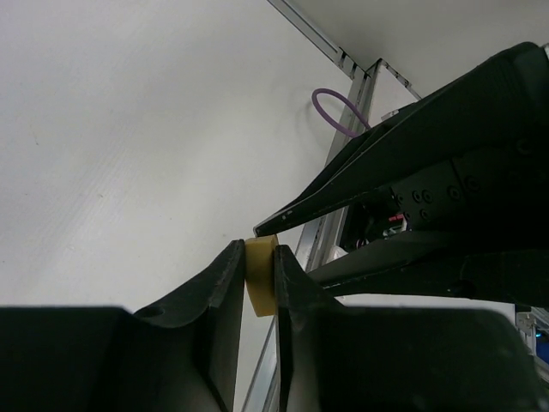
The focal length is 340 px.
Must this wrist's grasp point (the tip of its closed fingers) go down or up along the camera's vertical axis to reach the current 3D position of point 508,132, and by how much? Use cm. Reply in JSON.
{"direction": "up", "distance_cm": 3.9}

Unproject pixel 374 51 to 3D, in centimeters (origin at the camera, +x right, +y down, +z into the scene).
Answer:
(19.3, -29.9, 62.1)

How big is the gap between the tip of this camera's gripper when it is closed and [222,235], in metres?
0.225

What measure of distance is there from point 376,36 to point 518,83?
1.975 feet

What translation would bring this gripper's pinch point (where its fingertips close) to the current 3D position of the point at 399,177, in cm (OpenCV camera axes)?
(5.3, -2.9, -2.7)

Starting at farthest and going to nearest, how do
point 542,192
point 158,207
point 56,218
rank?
point 158,207, point 56,218, point 542,192

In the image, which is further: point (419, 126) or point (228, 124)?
point (228, 124)

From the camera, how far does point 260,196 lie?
41.0 centimetres

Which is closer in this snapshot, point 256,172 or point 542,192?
point 542,192

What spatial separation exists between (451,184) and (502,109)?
0.161ft

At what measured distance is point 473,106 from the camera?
0.322ft

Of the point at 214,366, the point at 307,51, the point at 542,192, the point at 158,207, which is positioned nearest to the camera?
the point at 214,366

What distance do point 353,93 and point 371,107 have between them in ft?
0.142

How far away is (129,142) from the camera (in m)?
0.337

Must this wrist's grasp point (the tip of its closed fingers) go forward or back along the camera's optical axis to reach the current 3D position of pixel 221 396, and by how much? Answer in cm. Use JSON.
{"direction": "back", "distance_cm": 6.3}

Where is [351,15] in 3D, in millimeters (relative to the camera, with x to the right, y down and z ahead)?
(141, -344, 582)

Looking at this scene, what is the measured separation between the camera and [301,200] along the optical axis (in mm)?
149

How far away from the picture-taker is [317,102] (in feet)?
1.640

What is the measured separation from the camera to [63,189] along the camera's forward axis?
0.294 metres

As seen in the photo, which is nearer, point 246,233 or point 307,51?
point 246,233

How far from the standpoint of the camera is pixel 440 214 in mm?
151

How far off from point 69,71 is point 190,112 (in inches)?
4.83

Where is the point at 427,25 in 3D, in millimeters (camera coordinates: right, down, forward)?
(266, -316, 562)

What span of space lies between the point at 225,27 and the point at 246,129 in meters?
0.149

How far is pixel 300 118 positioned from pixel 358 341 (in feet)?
1.561

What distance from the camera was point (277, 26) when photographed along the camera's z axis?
506 millimetres

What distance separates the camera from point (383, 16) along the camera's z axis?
22.70 inches
